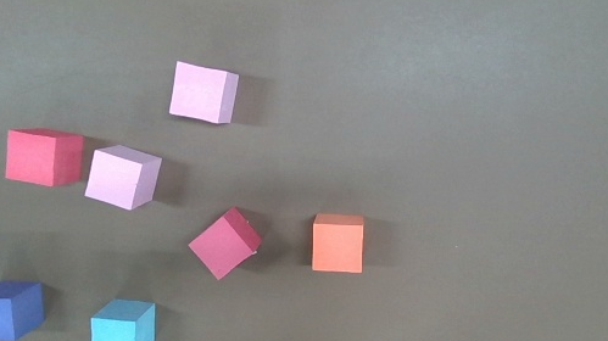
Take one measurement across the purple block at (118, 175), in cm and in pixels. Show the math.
True size ~ 7.8 cm
Edge pixels: (91, 169), (155, 185)
Apparent size = sqrt((155 - 91)**2 + (185 - 169)**2) = 66 px
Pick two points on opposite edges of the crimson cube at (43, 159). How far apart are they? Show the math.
True size ~ 6.8 cm
Edge pixels: (42, 184), (46, 129)
Apparent size = sqrt((46 - 42)**2 + (184 - 129)**2) = 55 px
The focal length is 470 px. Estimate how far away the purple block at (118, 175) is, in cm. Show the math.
Distance from the camera = focal length * true size / apparent size = 470 * 7.8 / 66 = 55.5 cm
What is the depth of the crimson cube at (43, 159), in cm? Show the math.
Distance from the camera = focal length * true size / apparent size = 470 * 6.8 / 55 = 58.1 cm
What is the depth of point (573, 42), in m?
0.586
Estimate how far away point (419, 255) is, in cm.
63.5
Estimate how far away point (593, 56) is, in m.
0.588
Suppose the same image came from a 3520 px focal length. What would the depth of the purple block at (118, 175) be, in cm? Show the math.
Distance from the camera = focal length * true size / apparent size = 3520 * 7.8 / 66 = 416.0 cm
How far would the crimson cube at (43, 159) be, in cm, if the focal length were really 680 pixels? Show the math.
Distance from the camera = focal length * true size / apparent size = 680 * 6.8 / 55 = 84.1 cm
